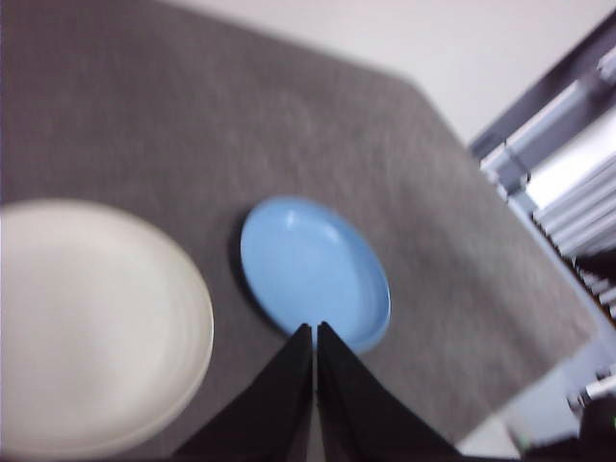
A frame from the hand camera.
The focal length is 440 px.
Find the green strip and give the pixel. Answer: Green strip not visible.
